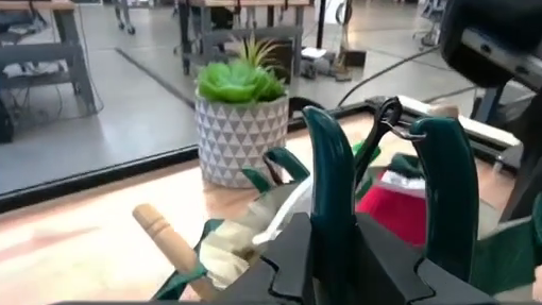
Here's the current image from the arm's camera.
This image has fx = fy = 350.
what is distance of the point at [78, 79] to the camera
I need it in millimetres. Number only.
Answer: 3026
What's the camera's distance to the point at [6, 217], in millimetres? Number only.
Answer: 439
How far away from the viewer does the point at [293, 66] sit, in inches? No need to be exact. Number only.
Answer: 156
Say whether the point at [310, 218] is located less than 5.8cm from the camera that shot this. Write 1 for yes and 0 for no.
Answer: 0
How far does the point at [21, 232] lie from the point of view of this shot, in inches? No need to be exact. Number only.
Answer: 16
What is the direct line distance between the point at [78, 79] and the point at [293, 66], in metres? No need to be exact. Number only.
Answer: 2.12
